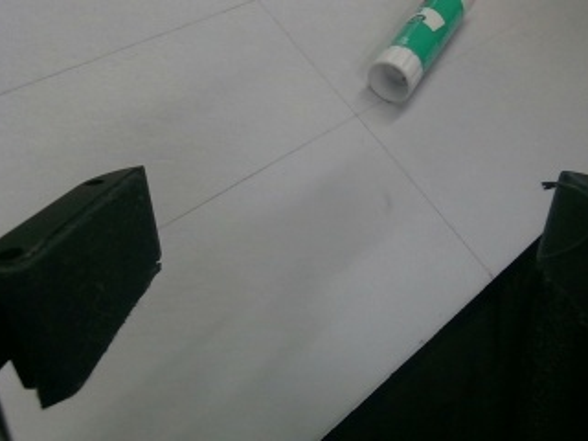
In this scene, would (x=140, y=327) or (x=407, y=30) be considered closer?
(x=140, y=327)

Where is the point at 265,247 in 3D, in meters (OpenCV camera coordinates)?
(-0.012, 0.012, 0.176)

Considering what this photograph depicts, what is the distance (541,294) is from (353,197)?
123mm

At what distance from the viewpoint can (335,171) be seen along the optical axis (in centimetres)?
19.5

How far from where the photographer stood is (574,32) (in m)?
0.260

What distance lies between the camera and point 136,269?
86 millimetres

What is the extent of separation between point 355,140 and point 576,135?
0.139 metres

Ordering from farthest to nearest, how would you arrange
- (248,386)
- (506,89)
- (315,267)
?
(506,89)
(315,267)
(248,386)

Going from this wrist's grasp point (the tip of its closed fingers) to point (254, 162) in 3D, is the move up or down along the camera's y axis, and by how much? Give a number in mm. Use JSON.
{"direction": "up", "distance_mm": 23}

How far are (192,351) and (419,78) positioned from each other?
17.0 cm

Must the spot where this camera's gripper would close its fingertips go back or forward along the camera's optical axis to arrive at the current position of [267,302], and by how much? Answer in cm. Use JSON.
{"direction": "forward", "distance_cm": 6.0}

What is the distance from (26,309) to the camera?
6.1 centimetres

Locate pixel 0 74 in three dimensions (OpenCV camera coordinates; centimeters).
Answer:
(-13.2, -6.6, 18.9)

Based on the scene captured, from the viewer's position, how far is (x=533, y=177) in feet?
0.691

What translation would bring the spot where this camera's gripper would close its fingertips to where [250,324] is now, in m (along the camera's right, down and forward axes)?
(-0.030, 0.047, 0.056)

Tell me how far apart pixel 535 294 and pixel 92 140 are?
0.784 ft

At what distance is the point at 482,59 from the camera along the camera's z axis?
0.777 ft

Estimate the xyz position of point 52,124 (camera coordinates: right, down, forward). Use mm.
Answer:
(-107, -43, 184)

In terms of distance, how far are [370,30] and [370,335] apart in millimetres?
174

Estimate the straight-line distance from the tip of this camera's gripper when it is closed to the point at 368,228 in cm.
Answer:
8.3

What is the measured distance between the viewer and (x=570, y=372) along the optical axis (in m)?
0.193

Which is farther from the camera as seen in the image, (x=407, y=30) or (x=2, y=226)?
(x=407, y=30)

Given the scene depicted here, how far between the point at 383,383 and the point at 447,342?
65 millimetres

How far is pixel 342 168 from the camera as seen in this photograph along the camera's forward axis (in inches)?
7.71

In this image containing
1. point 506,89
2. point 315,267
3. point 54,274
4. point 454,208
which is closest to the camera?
point 54,274

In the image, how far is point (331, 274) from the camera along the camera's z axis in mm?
175
